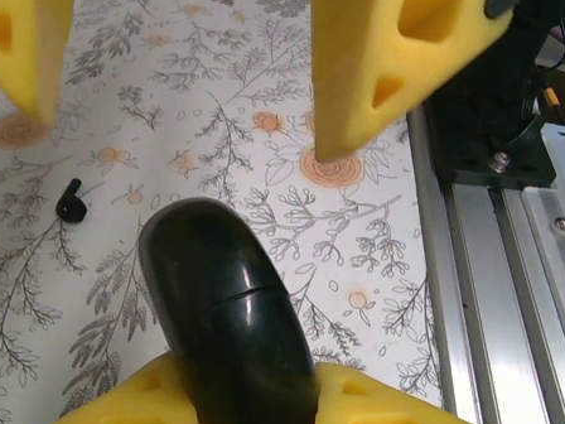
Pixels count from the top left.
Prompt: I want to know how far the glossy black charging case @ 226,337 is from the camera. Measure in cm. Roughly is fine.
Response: 7

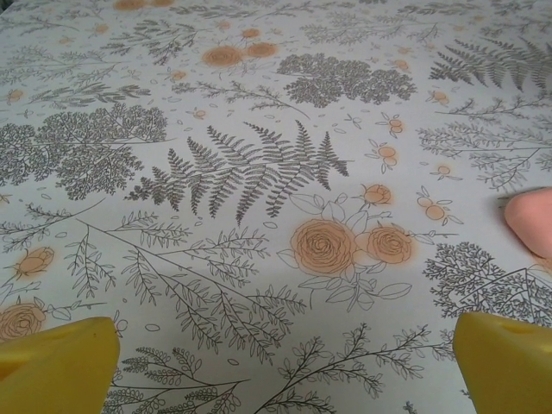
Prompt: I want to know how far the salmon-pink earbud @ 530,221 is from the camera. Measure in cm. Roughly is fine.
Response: 20

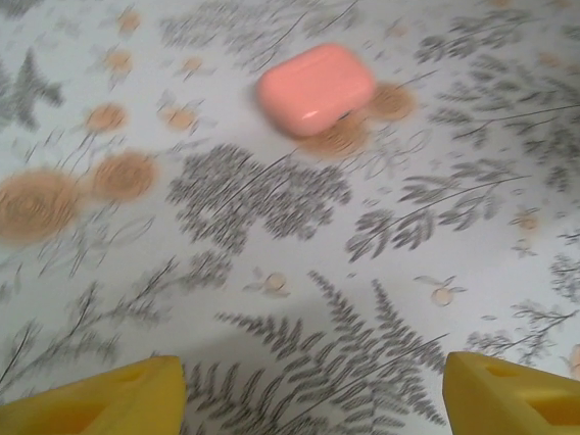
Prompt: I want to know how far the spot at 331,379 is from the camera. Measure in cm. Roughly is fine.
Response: 15

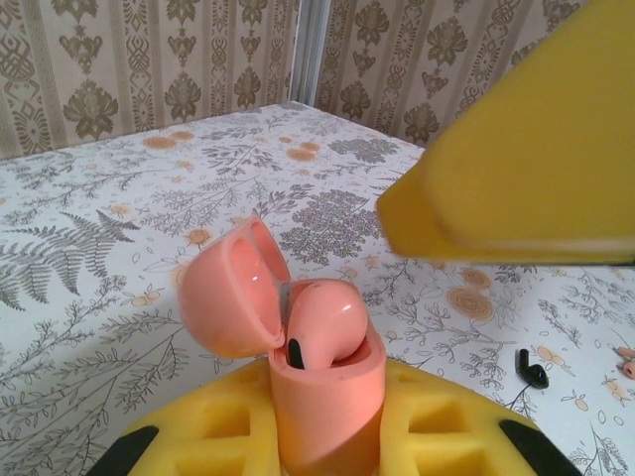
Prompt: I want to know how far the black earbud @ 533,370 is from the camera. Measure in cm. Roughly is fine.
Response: 26

